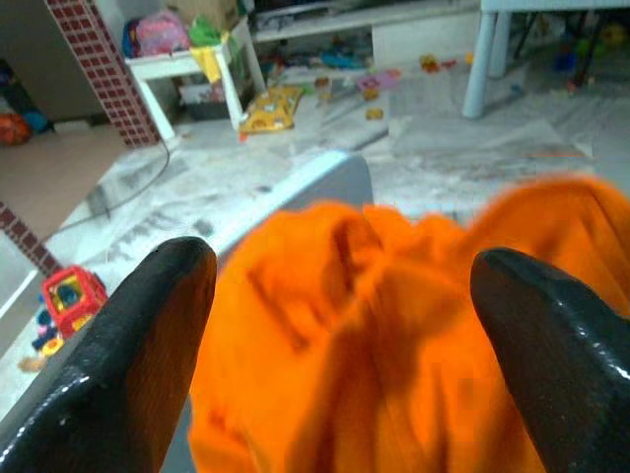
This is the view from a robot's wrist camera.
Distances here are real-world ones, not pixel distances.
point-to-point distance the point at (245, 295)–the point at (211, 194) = 1.354m.
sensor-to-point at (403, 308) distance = 0.148m.
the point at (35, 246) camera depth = 1.170m.
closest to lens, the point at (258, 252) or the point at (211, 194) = The point at (258, 252).
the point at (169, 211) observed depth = 1.428m.
